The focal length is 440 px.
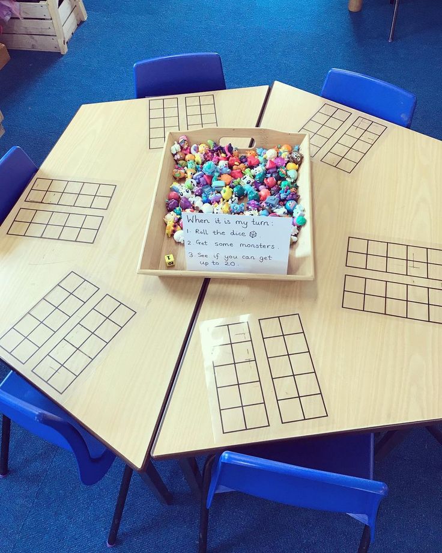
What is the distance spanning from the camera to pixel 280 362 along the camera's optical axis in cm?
102

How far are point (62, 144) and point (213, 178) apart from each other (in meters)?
0.58

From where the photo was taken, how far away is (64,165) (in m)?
1.48

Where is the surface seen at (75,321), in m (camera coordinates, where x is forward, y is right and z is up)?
(1.12, -0.37, -0.11)

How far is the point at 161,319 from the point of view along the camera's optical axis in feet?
3.63

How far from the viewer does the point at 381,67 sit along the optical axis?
2830 mm

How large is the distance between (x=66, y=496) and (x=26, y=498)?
14cm

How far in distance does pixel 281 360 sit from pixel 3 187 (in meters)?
1.01

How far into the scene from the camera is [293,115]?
1554 millimetres

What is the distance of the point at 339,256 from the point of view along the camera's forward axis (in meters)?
1.20

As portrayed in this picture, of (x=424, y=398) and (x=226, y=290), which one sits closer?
(x=424, y=398)

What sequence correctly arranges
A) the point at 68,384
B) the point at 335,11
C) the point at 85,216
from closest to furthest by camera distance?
the point at 68,384 < the point at 85,216 < the point at 335,11

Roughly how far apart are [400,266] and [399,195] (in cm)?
27

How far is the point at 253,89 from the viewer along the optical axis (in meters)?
1.66

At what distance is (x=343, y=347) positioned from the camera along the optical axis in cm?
105

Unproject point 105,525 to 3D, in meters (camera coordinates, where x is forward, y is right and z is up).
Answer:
(1.47, -0.38, -0.82)

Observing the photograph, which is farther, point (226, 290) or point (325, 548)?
point (325, 548)

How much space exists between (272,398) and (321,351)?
165 millimetres

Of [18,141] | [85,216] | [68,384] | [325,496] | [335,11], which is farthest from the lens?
[335,11]

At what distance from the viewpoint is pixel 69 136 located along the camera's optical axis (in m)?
1.57

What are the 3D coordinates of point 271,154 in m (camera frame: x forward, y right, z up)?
(1.38, 0.16, 0.38)

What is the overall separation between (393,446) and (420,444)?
0.30 meters

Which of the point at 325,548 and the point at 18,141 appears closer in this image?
the point at 325,548
